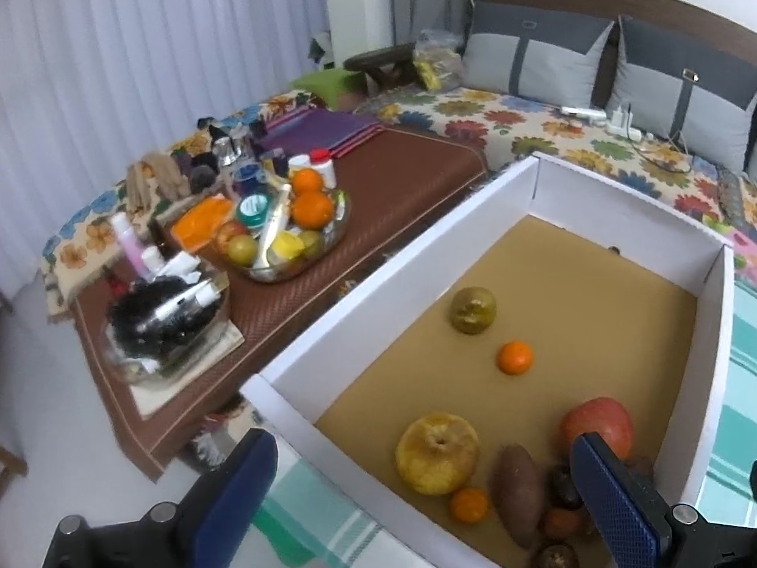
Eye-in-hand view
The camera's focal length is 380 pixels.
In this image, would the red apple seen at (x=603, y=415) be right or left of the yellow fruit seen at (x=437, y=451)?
right
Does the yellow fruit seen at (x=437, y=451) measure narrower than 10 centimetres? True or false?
true
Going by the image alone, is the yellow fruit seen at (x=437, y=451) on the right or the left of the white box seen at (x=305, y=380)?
right
